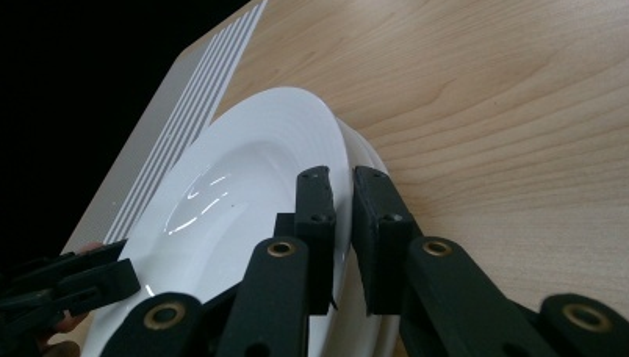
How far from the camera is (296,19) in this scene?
0.395 m

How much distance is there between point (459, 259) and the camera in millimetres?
67

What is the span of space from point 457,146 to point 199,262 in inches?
6.78

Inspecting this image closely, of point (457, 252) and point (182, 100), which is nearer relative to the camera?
point (457, 252)

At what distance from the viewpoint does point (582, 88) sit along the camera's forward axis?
14.6cm

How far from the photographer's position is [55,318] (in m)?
0.193

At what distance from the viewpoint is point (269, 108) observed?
0.638ft

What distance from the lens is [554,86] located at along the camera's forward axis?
154 mm

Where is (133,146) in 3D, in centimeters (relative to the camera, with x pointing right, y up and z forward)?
(-31.6, 5.6, 58.9)

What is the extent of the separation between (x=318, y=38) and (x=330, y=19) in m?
0.025

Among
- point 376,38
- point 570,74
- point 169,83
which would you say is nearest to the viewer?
point 570,74

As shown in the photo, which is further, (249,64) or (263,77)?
(249,64)

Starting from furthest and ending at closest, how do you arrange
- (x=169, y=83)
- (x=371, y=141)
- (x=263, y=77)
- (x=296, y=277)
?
(x=169, y=83), (x=263, y=77), (x=371, y=141), (x=296, y=277)

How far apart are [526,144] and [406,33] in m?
0.136

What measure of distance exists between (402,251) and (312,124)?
9.7cm

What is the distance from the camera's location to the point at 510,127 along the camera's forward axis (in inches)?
6.24

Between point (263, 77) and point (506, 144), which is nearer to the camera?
point (506, 144)

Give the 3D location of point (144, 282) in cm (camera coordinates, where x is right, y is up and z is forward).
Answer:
(-11.2, -6.8, 22.2)

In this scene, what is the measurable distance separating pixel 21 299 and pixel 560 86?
0.986 ft

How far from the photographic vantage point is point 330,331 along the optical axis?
8.4 centimetres

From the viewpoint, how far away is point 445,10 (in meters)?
0.231

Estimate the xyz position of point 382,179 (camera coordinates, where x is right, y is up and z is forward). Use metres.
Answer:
(0.019, 0.000, 0.096)

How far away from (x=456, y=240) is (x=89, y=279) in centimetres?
20.5
